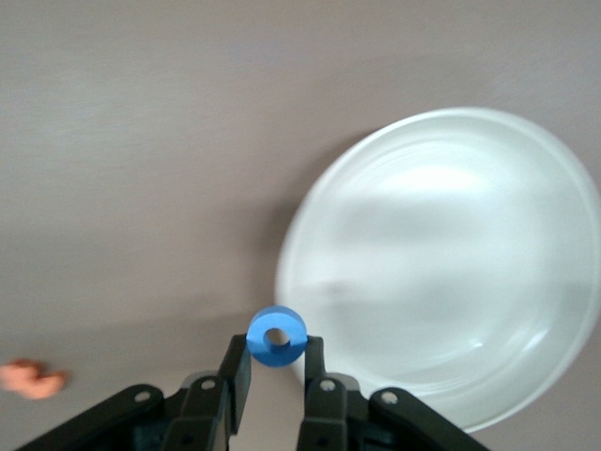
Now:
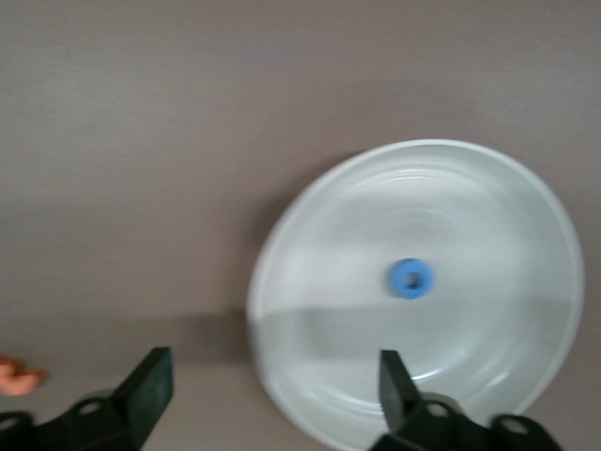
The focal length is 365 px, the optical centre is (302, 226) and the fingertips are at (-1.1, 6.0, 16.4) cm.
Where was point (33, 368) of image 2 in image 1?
[56, 370]
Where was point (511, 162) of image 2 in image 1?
[528, 127]
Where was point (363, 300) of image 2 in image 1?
[383, 293]
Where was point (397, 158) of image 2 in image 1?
[409, 133]
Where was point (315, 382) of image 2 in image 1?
[349, 370]
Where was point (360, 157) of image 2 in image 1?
[368, 139]
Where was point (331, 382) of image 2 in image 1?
[366, 368]
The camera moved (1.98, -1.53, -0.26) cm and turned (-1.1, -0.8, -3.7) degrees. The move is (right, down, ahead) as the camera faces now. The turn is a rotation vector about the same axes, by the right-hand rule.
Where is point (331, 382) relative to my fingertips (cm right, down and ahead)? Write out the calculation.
In image 1: (366, 368)
Lens distortion: small
With the camera's turn undone = (366, 368) rotated by (1.1, 0.8, 3.7) degrees = (362, 364)
Shift in x = 362 - 331 = 31 px
Pixels from centre = 362 - 302 = 60 px
Depth = (focal length * move right - pixels from centre * move ahead) / shift = (365 * 1.98 - 60 * (-0.26)) / 31 = (722.7 - (-15.6)) / 31 = 738.3 / 31 = 23.8 cm
Right of the camera = (x - centre x) * depth / focal length = (331 - 302) * 23.8 / 365 = 1.9 cm
Down from the camera = (y - centre y) * depth / focal length = (382 - 226) * 23.8 / 365 = 10.2 cm
Offset = (right, down, depth) - fingertips = (1.9, 10.2, 23.8) - (-1.1, 6.0, 16.4) = (3.0, 4.2, 7.4) cm
If I closed now, would that point be between the fingertips? no
